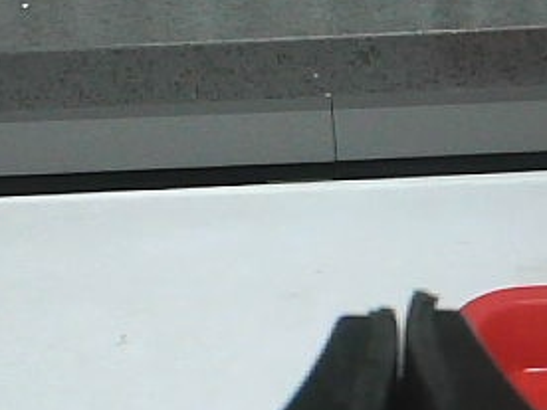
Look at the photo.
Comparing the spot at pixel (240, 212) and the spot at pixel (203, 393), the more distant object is the spot at pixel (240, 212).
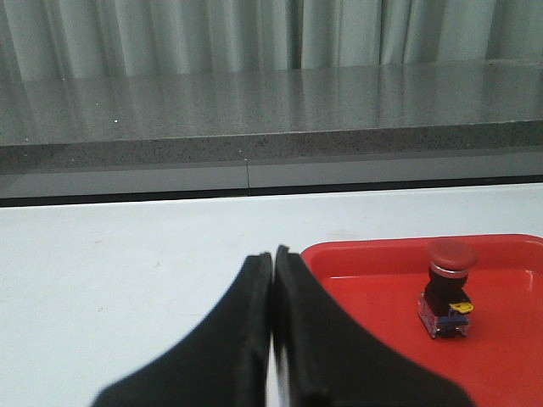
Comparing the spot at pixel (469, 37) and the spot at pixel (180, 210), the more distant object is the spot at pixel (469, 37).
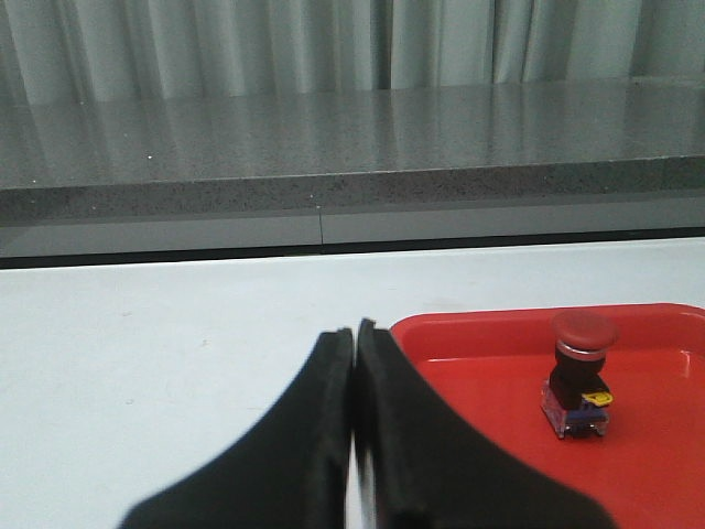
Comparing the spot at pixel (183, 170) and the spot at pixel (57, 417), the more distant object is the spot at pixel (183, 170).
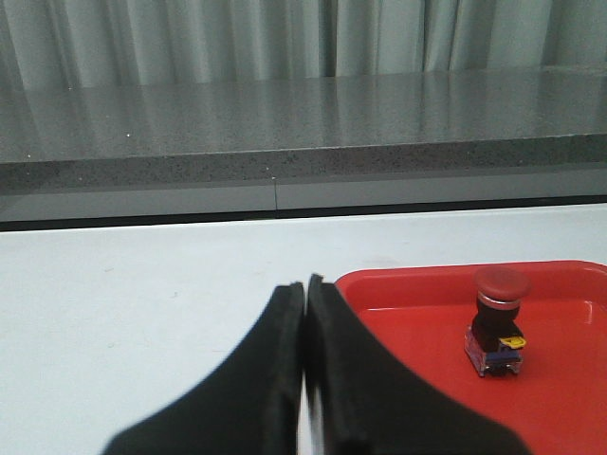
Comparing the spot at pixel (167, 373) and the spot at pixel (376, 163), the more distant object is the spot at pixel (376, 163).
